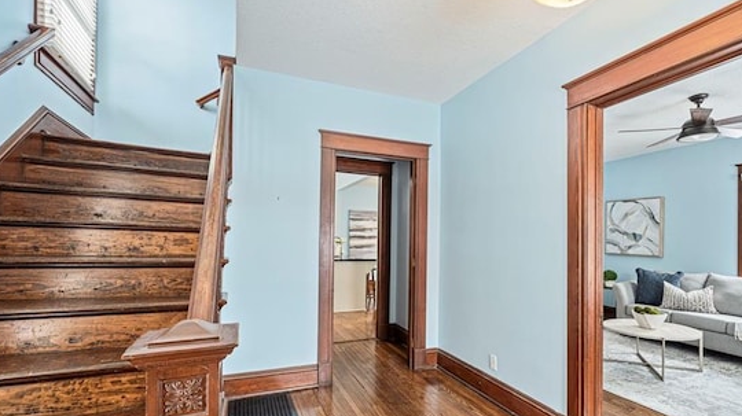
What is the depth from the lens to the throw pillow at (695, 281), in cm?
485.9
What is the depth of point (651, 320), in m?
3.681
